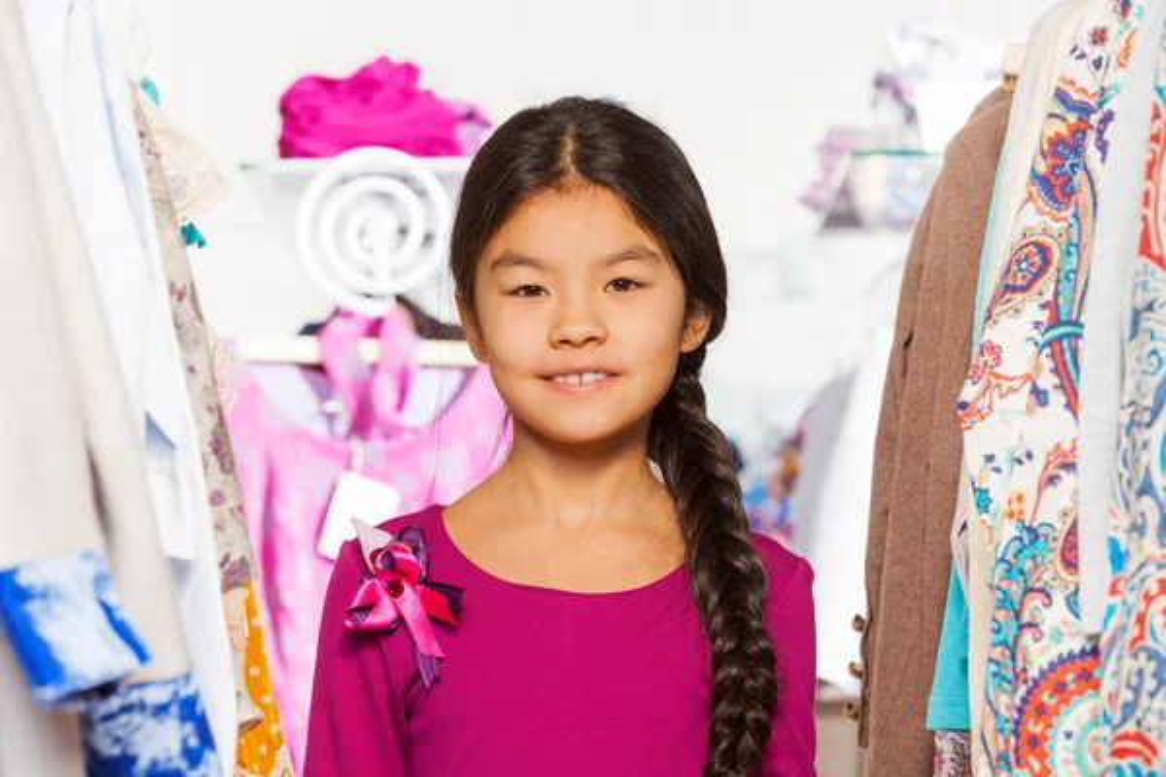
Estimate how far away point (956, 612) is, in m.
1.475
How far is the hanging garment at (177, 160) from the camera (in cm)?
169.3
